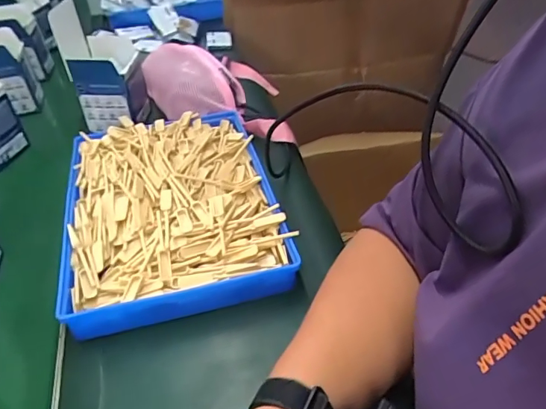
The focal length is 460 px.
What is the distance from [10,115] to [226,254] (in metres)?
0.43

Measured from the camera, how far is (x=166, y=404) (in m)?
0.39

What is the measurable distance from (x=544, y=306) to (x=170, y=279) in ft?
1.09

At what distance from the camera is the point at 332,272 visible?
404 millimetres

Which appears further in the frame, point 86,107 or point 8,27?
point 8,27

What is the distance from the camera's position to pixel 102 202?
53.3cm

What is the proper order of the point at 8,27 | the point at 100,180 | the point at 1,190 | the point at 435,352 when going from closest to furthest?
the point at 435,352 → the point at 100,180 → the point at 1,190 → the point at 8,27

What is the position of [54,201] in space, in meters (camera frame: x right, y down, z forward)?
(-0.340, -0.005, 0.706)

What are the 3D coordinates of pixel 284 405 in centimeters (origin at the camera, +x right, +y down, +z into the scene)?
(0.8, 13.1, 29.6)

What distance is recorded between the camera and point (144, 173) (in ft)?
1.81

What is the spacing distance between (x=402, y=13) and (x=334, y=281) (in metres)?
0.92

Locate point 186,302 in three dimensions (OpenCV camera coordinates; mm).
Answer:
(-83, 94, 436)

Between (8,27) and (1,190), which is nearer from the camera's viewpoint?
(1,190)

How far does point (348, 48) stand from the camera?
1107 mm

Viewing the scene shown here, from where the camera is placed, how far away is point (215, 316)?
456 millimetres

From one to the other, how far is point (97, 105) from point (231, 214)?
0.31 metres

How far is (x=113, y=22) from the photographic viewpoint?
3.306 feet

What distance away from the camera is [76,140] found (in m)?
0.63

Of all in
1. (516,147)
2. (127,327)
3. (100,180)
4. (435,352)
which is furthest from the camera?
(100,180)

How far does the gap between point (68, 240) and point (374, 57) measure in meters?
0.89

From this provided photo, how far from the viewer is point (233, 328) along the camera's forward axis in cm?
45.4

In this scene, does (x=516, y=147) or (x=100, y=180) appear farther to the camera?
(x=100, y=180)

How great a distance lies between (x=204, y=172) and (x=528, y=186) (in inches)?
15.01
